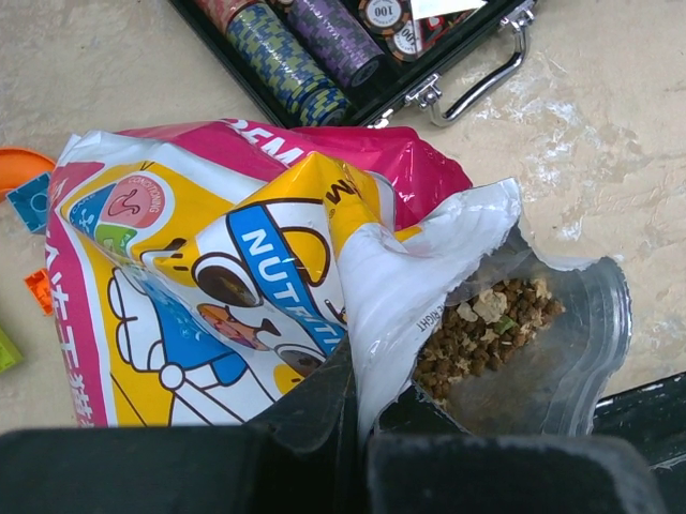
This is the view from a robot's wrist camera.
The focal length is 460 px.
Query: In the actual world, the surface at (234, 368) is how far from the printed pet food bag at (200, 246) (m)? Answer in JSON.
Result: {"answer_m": 0.047}
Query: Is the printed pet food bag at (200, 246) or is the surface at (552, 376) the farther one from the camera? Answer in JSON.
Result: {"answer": "surface at (552, 376)"}
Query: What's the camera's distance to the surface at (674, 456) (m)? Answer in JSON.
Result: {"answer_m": 0.346}
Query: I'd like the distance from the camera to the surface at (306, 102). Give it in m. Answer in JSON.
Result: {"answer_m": 0.329}
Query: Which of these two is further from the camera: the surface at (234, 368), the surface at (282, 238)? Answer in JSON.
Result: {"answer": "surface at (234, 368)"}
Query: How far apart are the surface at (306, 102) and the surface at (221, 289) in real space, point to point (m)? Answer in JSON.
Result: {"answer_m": 0.222}
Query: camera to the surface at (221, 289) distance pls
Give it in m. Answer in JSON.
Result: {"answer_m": 0.141}
